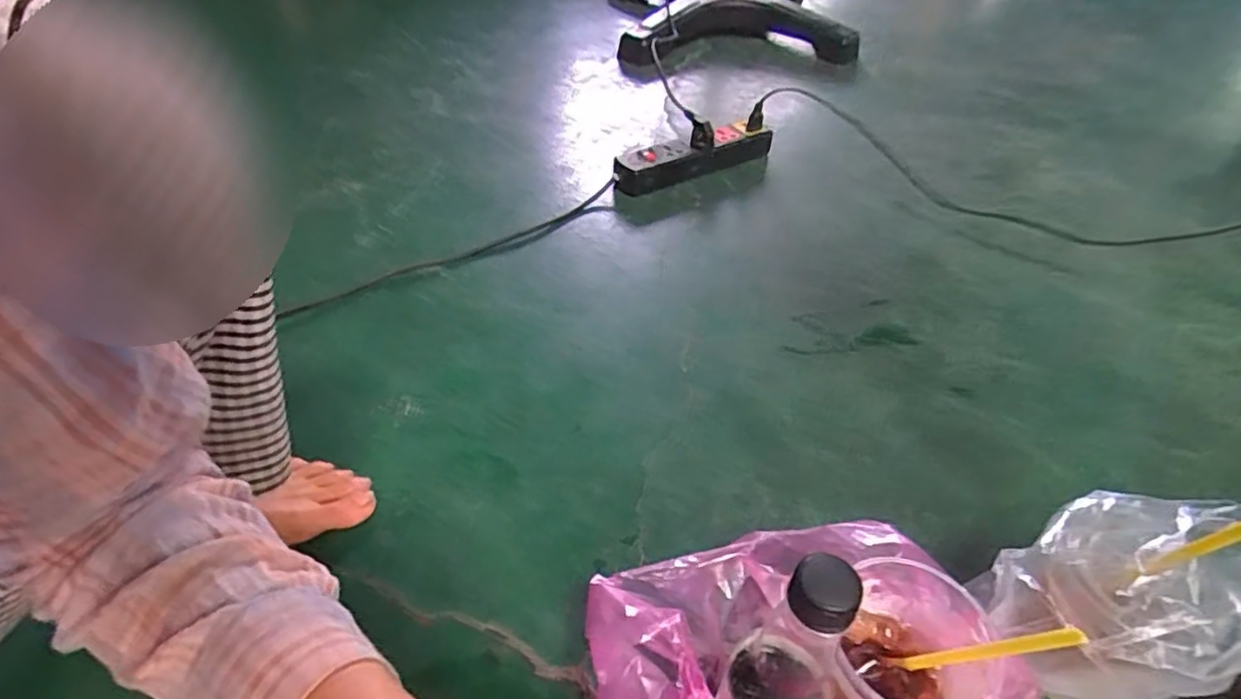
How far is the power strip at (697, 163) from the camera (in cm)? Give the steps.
Edge pixels: (615, 181), (773, 131)
Actual size ≈ 24.4 cm
Size in the image = √((773 − 615)² + (181 − 131)²) = 166 px
Focal length ≈ 660 px
Distance = focal length × actual size ÷ size in the image = 660 × 24.4 ÷ 166 = 97.0 cm
